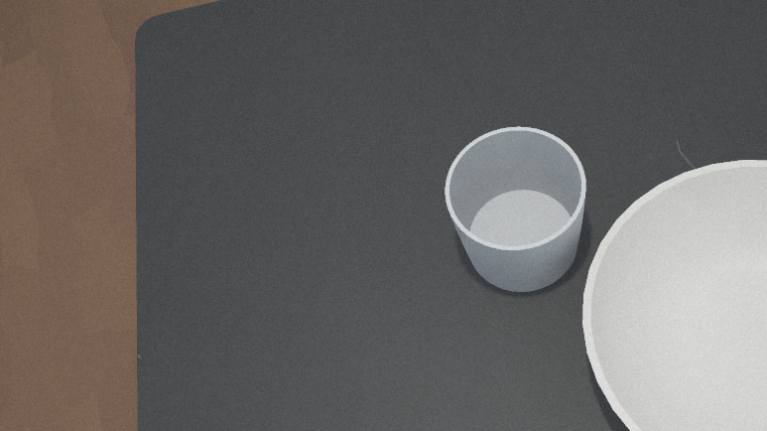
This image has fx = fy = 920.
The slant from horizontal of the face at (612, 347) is 52 deg.
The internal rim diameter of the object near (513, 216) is 5 centimeters.
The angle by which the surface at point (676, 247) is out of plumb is 51 deg.
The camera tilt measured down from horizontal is 60 deg.
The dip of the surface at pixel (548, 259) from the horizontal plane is 86 deg.
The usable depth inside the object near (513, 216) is 4 centimeters.
